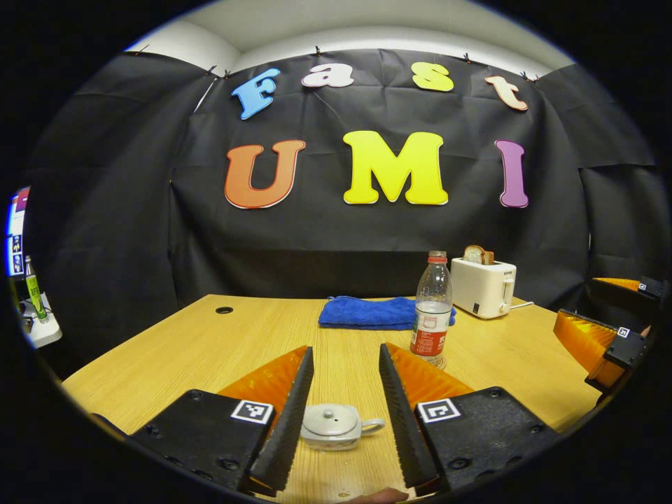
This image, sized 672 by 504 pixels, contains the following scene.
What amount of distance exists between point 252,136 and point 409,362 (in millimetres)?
951

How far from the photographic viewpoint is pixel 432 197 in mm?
675

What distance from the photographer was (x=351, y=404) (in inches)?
9.43

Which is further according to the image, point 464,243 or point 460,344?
point 464,243

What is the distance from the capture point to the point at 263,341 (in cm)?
42.5

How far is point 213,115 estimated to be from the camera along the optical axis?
73.5cm

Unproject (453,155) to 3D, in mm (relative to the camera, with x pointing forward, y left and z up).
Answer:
(650, -414, 394)

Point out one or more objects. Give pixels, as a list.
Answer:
- teapot (332,425)

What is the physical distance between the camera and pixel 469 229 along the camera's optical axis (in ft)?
2.191

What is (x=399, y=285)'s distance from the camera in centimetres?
72.8

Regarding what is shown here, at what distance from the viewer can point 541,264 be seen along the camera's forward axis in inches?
22.48

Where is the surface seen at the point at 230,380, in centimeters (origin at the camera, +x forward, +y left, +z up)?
(27.2, 17.2, -23.0)

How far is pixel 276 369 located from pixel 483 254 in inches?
24.70

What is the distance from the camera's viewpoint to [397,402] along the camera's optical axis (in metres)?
0.076

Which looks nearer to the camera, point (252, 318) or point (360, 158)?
point (252, 318)

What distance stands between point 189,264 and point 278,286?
1.274 feet

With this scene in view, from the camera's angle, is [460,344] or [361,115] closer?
[460,344]

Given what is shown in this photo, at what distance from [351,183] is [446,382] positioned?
0.711m
